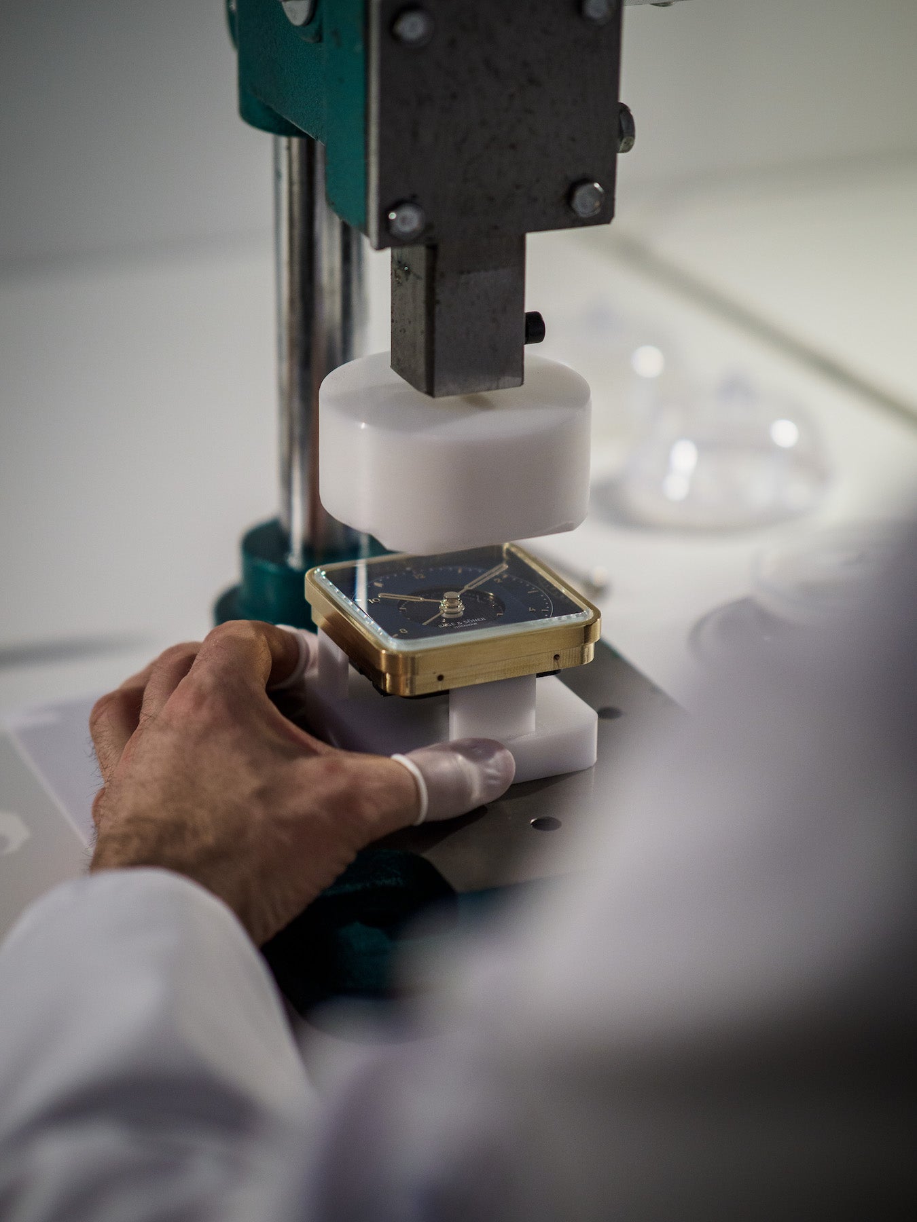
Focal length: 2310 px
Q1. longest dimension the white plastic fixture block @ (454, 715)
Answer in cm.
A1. 9

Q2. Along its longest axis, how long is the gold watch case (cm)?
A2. 9

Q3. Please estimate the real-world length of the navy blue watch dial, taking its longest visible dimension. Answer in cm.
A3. 8

